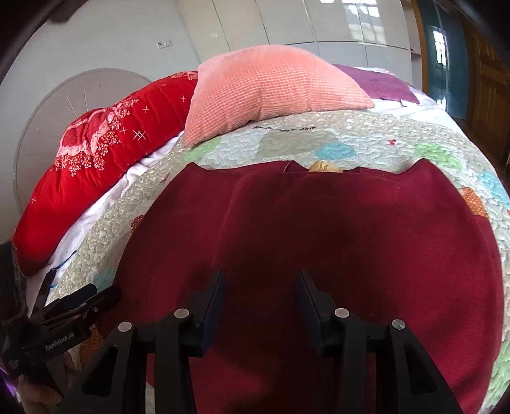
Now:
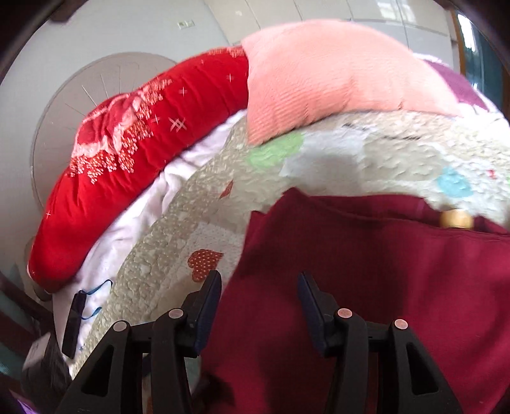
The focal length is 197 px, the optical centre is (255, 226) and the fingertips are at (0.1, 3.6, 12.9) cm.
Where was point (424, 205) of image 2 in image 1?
[295, 165]
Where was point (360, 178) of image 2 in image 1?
[251, 159]
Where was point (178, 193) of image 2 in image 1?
[133, 184]
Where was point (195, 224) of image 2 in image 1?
[140, 201]
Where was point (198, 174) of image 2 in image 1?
[149, 171]
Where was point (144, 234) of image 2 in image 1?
[105, 212]
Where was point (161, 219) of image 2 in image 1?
[119, 201]
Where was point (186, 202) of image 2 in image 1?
[137, 189]
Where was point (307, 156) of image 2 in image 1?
[219, 150]
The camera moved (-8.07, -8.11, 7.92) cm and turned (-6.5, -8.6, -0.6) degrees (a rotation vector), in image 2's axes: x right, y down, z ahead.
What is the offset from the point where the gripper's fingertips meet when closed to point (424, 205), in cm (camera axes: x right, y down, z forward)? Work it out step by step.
Match in image 1: (295, 165)
Lens distortion: too large to triangulate
Depth ≈ 13.4 cm
Right of the camera ≈ 16.0 cm
Down from the camera ≈ -2.0 cm
From the fingertips = (right, down, depth) − fingertips = (16.0, -2.0, 13.4) − (0.1, 3.6, 12.9) = (15.9, -5.6, 0.5) cm
If I closed now, would that point be between the fingertips? no
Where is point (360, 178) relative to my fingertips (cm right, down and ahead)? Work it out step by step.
Match in image 1: (251, 159)
Lens distortion: too large to triangulate
Depth ≈ 19.3 cm
Right of the camera ≈ 11.6 cm
Down from the camera ≈ -5.3 cm
From the fingertips = (right, down, depth) − fingertips = (11.6, -5.3, 19.3) − (0.1, 3.6, 12.9) = (11.5, -8.9, 6.4) cm
If I closed now, would that point be between the fingertips? no
